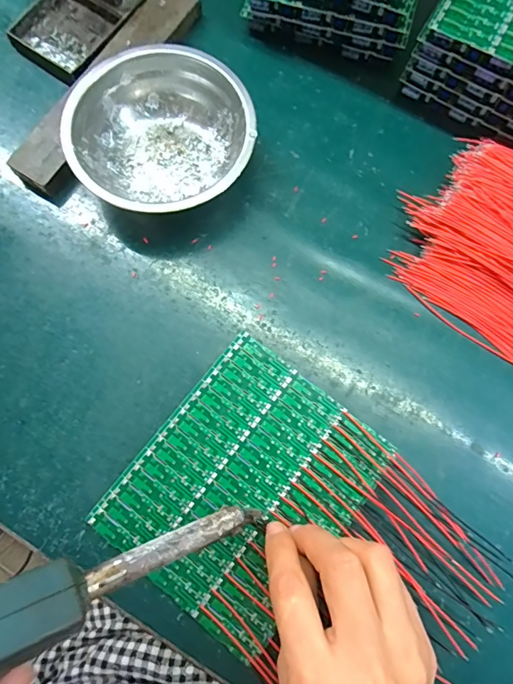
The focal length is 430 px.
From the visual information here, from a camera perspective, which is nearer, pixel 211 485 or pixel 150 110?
pixel 211 485

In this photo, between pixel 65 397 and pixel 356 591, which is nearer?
pixel 356 591

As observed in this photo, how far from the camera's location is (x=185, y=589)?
0.25 m

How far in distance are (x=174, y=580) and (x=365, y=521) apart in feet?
0.39

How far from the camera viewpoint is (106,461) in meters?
0.28

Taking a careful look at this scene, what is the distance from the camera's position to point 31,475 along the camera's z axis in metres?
0.28

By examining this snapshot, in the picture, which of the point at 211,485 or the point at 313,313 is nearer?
the point at 211,485

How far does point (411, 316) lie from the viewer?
30.4cm

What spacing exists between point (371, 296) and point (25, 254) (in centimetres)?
25.2

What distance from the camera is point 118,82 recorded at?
31.3cm

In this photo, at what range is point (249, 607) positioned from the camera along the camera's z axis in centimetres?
24.8

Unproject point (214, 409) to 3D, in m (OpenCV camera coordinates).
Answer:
(-0.027, 0.043, 0.276)

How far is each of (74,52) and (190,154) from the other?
130 millimetres

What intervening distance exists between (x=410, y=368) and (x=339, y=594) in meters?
0.15

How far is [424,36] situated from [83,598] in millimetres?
383

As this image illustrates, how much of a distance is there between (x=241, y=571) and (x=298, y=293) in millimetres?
182

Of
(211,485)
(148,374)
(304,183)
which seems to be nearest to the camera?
(211,485)

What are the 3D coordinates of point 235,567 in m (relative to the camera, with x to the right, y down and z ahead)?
(-0.012, 0.132, 0.254)

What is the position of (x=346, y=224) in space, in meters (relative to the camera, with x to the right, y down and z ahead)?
(0.067, -0.088, 0.322)

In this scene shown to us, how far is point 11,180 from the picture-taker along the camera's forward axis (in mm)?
323

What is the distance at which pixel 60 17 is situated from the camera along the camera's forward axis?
353 millimetres

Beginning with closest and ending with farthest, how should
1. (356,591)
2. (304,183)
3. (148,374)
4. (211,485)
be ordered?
(356,591)
(211,485)
(148,374)
(304,183)

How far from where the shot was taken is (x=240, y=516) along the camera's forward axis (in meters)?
0.23
